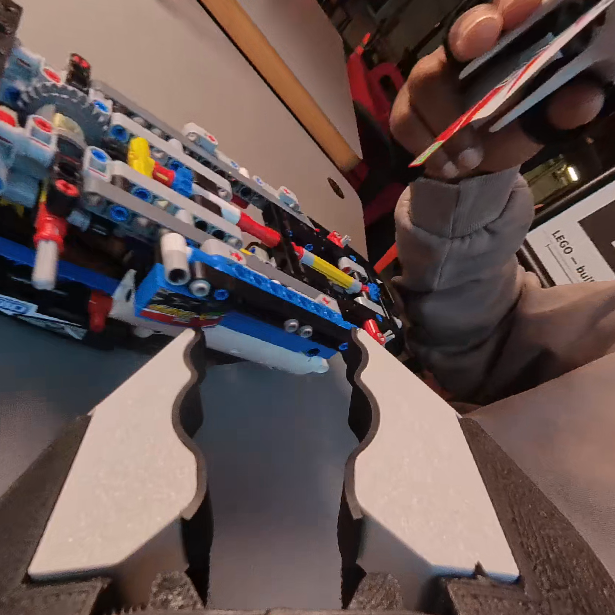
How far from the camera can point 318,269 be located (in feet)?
0.617

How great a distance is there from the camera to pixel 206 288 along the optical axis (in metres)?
0.127

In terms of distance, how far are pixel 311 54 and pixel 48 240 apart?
2.725ft

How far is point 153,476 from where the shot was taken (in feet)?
0.233

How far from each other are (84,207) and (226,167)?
0.075 metres

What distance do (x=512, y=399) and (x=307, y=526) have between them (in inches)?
8.88

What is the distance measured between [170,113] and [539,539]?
359 millimetres

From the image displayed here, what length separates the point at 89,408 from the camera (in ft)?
0.478

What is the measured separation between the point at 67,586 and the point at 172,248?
0.313ft

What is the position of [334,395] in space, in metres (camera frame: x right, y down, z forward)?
(0.019, 0.068, 0.295)

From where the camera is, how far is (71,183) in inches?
4.75

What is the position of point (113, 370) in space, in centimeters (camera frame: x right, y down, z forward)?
(-8.4, 2.8, 16.4)

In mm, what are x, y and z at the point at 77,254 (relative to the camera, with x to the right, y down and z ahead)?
(-80, -17, 138)

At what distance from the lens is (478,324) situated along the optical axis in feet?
1.331

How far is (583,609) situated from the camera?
55mm

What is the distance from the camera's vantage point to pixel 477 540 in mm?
64

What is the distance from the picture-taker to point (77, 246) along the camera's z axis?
13.9 cm
